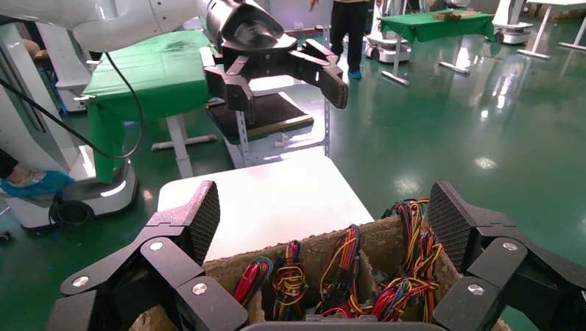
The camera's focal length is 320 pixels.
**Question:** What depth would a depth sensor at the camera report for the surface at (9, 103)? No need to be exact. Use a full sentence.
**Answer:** From where the picture was taken, the surface at (9, 103) is about 5 feet away.

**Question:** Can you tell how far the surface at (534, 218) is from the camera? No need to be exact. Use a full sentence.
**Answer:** The range from the camera to the surface at (534, 218) is 6 feet.

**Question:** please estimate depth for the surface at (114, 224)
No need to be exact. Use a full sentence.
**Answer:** Measured from the camera, the surface at (114, 224) is 6 feet away.

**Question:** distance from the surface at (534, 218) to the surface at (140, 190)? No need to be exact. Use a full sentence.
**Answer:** The straight-line distance between the surface at (534, 218) and the surface at (140, 190) is 8 feet.

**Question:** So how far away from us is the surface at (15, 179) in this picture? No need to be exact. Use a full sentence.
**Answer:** From the lens, the surface at (15, 179) is about 5 feet away.

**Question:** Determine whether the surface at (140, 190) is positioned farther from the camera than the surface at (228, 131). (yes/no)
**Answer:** Yes

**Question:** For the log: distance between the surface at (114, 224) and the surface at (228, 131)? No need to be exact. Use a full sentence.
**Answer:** The surface at (114, 224) and the surface at (228, 131) sit about 3 feet from each other.

